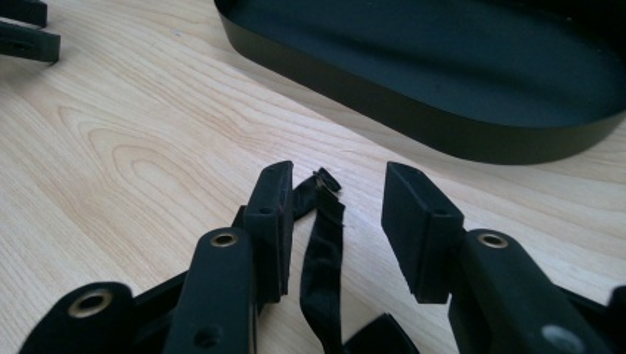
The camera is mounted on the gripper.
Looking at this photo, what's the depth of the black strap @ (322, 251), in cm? About 14.9 centimeters.
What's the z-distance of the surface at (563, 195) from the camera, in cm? About 15.4 centimeters.
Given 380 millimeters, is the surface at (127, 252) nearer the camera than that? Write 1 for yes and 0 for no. 1
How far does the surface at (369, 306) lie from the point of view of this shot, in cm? About 13.7 centimeters.
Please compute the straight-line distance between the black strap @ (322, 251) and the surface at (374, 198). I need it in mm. About 39 millimeters.
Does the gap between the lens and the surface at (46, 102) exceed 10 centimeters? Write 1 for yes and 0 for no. 1
